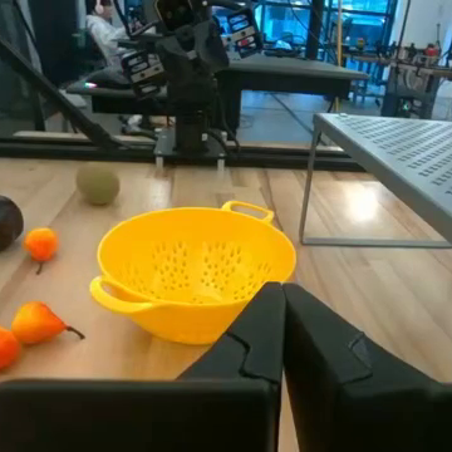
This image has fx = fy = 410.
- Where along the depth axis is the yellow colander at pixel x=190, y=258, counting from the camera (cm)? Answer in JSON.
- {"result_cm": 38.2}
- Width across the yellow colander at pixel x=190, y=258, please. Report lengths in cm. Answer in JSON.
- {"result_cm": 14.8}
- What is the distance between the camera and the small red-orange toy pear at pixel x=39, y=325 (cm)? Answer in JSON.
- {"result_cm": 29.6}
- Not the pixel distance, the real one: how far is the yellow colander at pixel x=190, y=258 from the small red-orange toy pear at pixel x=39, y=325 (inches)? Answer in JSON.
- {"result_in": 5.4}
